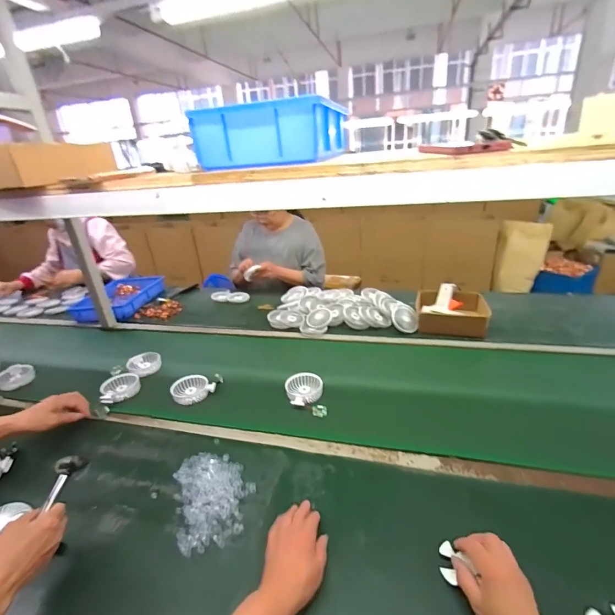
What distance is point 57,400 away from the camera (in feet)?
2.480

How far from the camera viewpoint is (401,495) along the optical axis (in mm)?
567

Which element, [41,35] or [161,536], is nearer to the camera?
[161,536]

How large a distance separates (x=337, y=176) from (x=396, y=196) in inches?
3.55

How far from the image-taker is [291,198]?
53.2cm

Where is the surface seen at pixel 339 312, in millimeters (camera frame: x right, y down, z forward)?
(109, 18, 1159)

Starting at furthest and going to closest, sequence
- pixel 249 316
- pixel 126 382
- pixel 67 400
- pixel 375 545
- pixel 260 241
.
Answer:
pixel 260 241 > pixel 249 316 > pixel 126 382 > pixel 67 400 > pixel 375 545

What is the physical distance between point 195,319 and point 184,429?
0.591 m

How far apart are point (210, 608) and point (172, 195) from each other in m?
0.611

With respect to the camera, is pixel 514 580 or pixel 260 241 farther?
pixel 260 241

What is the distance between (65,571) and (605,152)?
37.64 inches

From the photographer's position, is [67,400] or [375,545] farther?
[67,400]

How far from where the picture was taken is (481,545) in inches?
18.15

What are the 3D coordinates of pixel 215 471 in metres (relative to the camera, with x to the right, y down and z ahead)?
(-0.172, 0.307, 0.641)

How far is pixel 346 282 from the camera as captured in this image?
6.593ft

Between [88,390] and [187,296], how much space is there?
0.545 meters

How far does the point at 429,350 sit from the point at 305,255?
30.00 inches

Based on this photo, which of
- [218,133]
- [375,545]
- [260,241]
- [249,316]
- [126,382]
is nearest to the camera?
[375,545]

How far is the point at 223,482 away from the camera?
621mm

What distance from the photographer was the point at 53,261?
5.888ft

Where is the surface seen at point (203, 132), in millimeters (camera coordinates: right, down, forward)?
(-178, -301, 588)

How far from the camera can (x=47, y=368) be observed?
104.9 cm

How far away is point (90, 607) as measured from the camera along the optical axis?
487 millimetres
